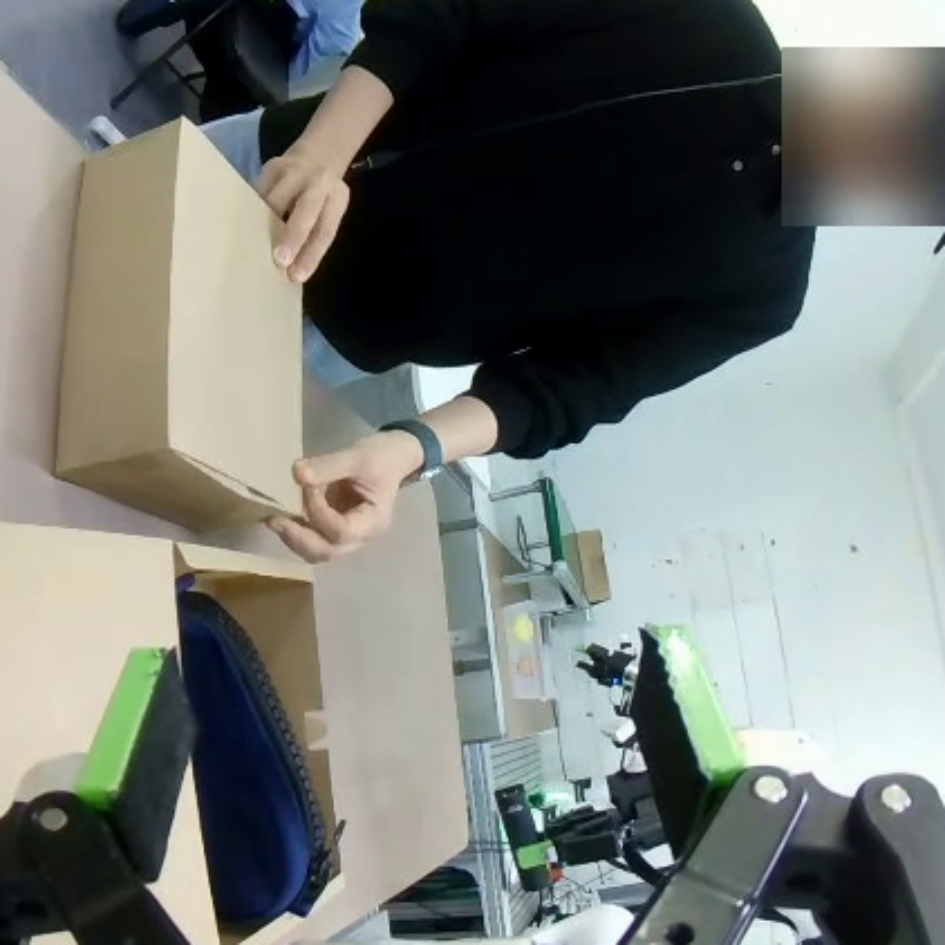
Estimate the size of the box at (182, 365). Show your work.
Physical size ≈ 27.0 cm
Edge pixels: (176, 519), (193, 125)
Size in pixels = √((193 − 176)² + (519 − 125)²) = 394 px
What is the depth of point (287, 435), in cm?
56.3
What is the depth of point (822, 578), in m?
3.309
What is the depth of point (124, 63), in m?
2.036
